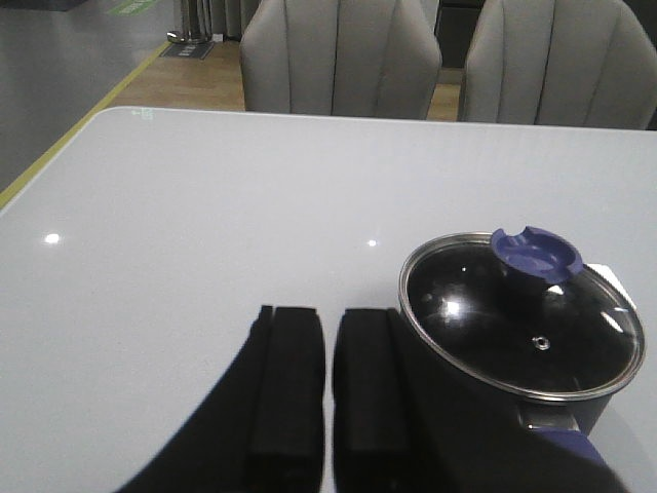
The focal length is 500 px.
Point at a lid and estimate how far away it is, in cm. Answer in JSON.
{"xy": [565, 341], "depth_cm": 33.3}
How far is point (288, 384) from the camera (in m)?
0.089
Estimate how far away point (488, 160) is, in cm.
75.6
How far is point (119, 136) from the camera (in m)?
0.748
